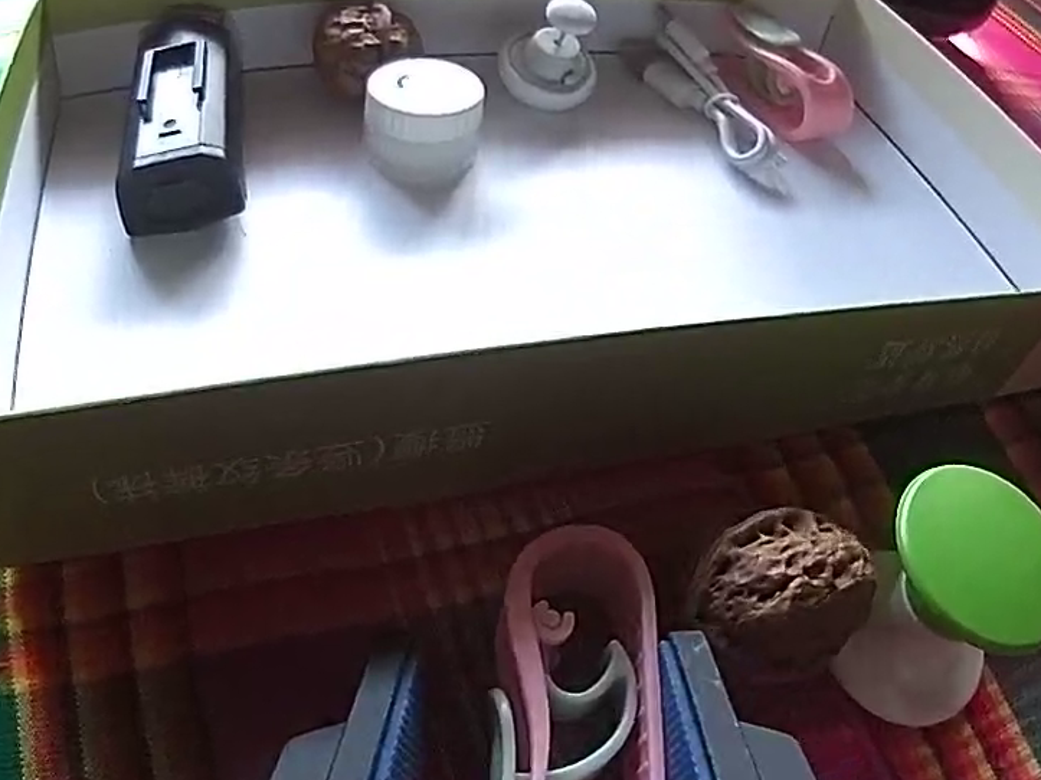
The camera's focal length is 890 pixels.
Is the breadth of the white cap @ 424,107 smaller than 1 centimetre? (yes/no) No.
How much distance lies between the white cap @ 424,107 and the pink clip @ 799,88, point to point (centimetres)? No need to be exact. 11 centimetres.
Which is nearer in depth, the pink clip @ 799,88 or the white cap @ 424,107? The white cap.
